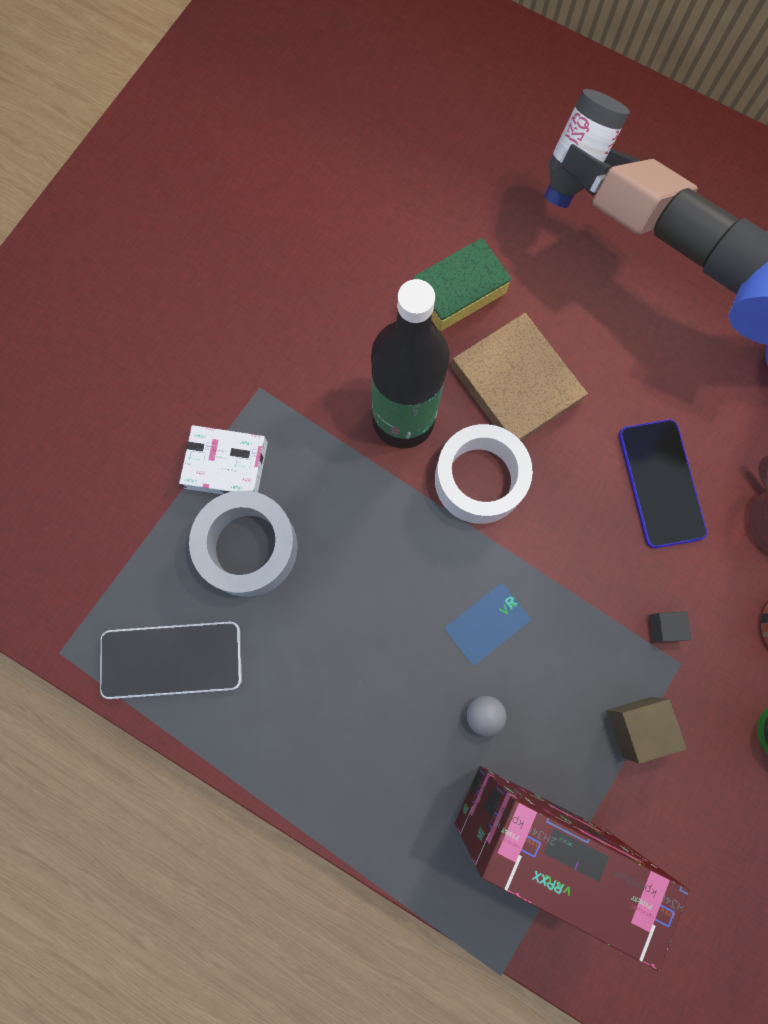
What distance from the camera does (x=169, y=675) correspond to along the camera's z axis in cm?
81.6

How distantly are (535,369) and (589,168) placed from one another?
227mm

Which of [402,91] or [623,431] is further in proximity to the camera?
[402,91]

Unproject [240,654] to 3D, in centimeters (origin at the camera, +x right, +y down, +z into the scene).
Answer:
(-16.2, 16.1, 82.5)

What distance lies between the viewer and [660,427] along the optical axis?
0.88 metres

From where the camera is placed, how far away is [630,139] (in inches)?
38.28

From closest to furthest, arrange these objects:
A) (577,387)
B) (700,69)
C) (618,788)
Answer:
1. (618,788)
2. (577,387)
3. (700,69)

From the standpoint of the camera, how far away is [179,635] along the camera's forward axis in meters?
0.82

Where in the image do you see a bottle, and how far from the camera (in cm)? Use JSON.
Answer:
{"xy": [589, 136], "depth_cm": 73.2}

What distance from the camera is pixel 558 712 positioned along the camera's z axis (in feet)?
2.69

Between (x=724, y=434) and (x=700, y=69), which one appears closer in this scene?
(x=724, y=434)

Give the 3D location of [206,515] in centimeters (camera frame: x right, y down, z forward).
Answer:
(-19.7, 0.4, 81.4)

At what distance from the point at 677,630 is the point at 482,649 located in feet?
0.71

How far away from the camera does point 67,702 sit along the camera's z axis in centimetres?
154.5

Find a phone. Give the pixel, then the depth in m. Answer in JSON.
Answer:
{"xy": [170, 660], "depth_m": 0.820}

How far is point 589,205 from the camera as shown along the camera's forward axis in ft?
3.12

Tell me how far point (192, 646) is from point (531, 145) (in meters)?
0.77

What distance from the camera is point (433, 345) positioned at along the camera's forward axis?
66.7 cm

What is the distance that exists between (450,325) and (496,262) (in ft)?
0.30
